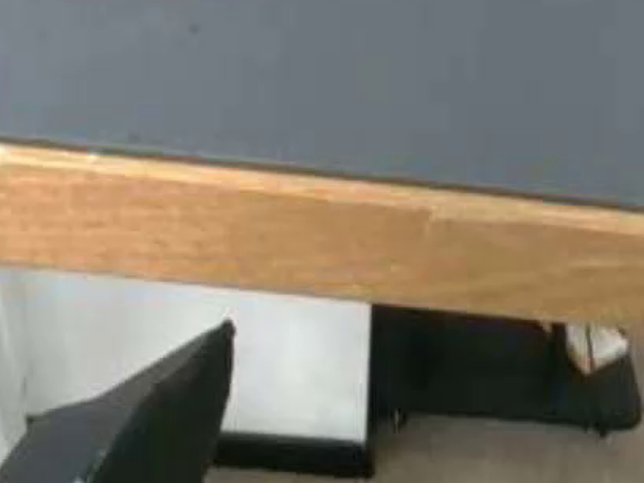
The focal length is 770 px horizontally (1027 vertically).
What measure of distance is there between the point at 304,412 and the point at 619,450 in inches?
19.46

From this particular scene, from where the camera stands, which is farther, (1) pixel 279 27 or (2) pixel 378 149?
(1) pixel 279 27

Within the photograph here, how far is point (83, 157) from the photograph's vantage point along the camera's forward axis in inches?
7.17

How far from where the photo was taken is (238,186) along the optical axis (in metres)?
0.18

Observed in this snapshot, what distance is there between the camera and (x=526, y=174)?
18.2 centimetres

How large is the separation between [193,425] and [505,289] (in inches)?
3.46

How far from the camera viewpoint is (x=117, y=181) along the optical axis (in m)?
0.18

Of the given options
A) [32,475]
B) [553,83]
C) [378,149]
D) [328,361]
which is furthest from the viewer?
[328,361]

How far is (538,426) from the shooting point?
3.870ft

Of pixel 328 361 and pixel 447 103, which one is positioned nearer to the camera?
pixel 447 103

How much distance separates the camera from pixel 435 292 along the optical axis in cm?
18.2

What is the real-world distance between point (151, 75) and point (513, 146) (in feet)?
0.30

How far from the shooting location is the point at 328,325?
3.487ft

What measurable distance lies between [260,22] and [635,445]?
1092mm

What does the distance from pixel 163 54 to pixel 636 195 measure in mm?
122

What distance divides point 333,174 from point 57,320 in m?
0.98

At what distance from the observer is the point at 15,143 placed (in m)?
0.18

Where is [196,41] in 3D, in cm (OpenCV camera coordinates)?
(-3.2, -3.8, 22.0)

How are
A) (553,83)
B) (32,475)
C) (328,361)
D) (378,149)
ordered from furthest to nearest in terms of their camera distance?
(328,361) > (553,83) > (378,149) > (32,475)

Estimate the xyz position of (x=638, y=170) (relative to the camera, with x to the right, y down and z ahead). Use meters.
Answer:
(0.078, -0.014, 0.185)

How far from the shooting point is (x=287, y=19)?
0.23 m

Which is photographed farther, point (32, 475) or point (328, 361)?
point (328, 361)

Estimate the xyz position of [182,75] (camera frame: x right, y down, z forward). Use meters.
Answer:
(-0.033, -0.030, 0.207)
